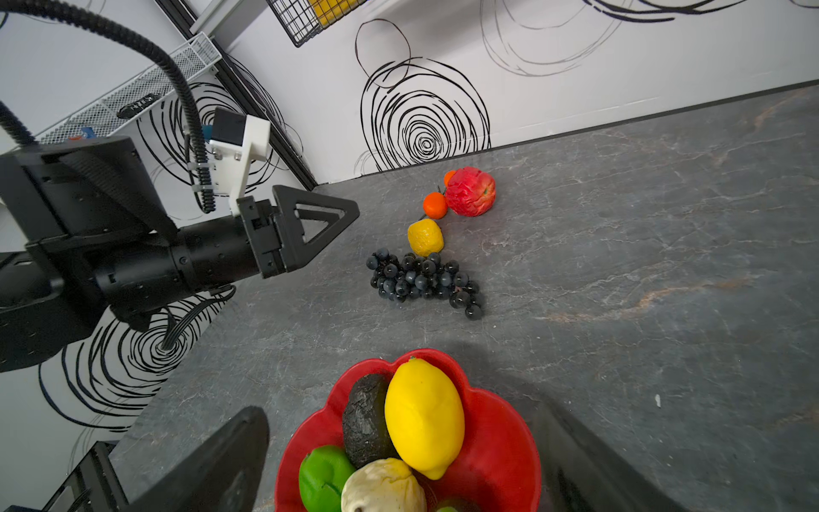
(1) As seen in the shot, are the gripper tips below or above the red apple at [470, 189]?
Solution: Below
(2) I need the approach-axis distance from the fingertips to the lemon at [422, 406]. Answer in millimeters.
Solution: Approximately 98 millimeters
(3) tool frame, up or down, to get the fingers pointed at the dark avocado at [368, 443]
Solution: Down
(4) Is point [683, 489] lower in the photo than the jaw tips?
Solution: Yes
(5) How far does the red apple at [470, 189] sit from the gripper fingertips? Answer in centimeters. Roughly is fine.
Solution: Approximately 37 centimeters
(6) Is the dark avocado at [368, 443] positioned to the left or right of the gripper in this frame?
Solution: Left
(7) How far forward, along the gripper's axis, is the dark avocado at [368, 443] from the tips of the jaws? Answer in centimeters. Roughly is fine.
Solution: Approximately 10 centimeters
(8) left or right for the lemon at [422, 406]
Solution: Right
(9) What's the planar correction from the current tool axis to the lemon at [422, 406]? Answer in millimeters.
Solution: 16 millimeters to the right / 123 millimeters down
